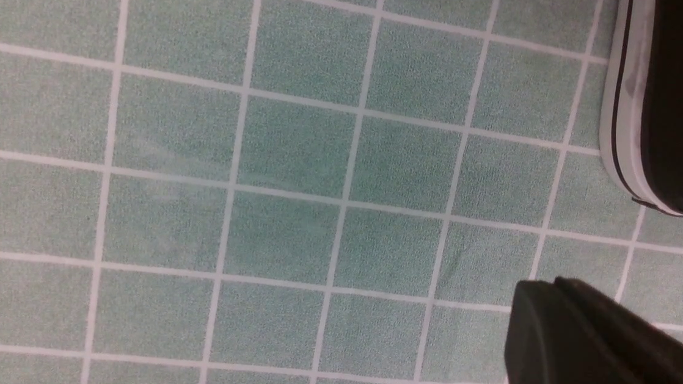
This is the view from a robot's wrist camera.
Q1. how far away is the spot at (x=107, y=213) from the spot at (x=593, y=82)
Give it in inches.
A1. 8.6

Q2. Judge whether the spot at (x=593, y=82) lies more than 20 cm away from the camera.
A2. Yes.

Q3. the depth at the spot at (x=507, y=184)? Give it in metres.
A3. 0.253

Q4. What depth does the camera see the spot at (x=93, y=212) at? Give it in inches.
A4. 8.9

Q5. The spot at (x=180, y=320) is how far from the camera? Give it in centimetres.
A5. 24.1

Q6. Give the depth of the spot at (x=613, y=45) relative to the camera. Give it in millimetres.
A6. 247

